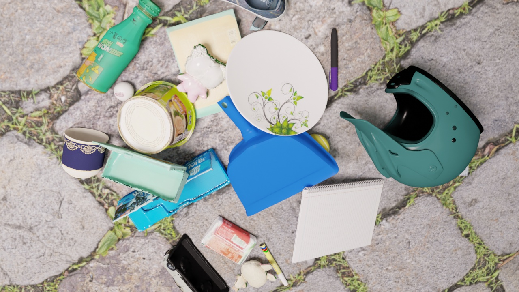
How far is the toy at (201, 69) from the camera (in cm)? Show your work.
Edge pixels: (223, 63), (190, 101)
Physical span ~ 10.1 cm
Span in pixels = sqrt((223 - 190)**2 + (101 - 63)**2) = 50 px
Focal length ~ 370 px
Distance = focal length * physical span / span in pixels = 370 * 10.1 / 50 = 74.7 cm
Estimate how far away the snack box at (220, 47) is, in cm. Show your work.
Edge pixels: (195, 19), (222, 111)
Physical span ~ 20.0 cm
Span in pixels = sqrt((222 - 195)**2 + (111 - 19)**2) = 96 px
Distance = focal length * physical span / span in pixels = 370 * 20.0 / 96 = 77.1 cm
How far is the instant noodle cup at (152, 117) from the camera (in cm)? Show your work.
Edge pixels: (117, 117), (196, 117)
Physical span ~ 16.0 cm
Span in pixels = 196 - 117 = 79 px
Distance = focal length * physical span / span in pixels = 370 * 16.0 / 79 = 74.9 cm
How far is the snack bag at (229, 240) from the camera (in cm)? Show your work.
Edge pixels: (209, 228), (250, 252)
Physical span ~ 11.5 cm
Span in pixels = sqrt((250 - 209)**2 + (252 - 228)**2) = 48 px
Distance = focal length * physical span / span in pixels = 370 * 11.5 / 48 = 88.6 cm
